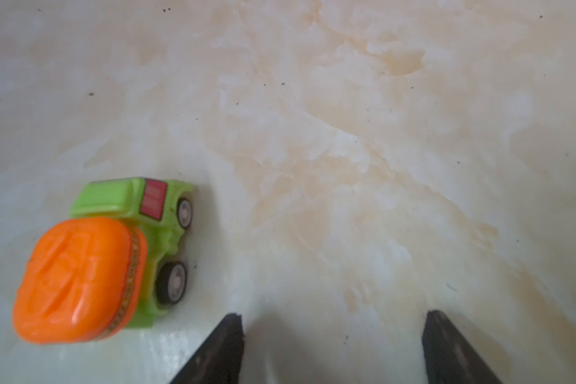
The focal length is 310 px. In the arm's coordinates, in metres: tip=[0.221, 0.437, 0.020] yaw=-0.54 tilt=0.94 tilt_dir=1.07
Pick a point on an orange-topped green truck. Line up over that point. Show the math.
Orange-topped green truck: pixel (92, 267)
Going straight down, the gripper lands at: (330, 327)
Error right in the picture ≈ -0.063 m
Error up in the picture ≈ 0.014 m
Picture right, in the arm's axes = (cos(yaw), sin(yaw)) = (cos(-0.54), sin(-0.54)) = (0.858, -0.514)
Picture up, in the arm's axes = (-sin(yaw), cos(yaw)) = (0.514, 0.858)
Move = error right * picture right + error up * picture up = -0.063 * (0.858, -0.514) + 0.014 * (0.514, 0.858) = (-0.047, 0.044) m
New position = tip + move = (0.221, 0.437) + (-0.047, 0.044) = (0.174, 0.481) m
Length of the move = sqrt((-0.047)^2 + 0.044^2) = 0.064 m
Already lined up (within 0.02 m)? 0.064 >= 0.02, so no
